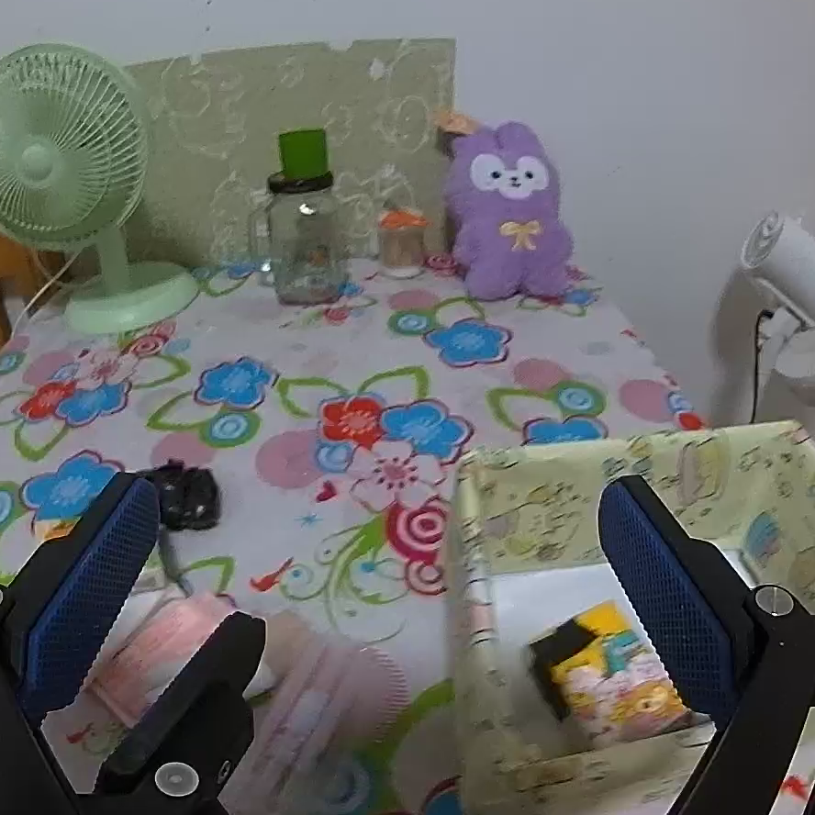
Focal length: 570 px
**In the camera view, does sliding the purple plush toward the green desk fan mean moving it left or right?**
left

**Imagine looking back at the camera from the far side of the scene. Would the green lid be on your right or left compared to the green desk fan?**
left

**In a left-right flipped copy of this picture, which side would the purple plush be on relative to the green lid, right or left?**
left

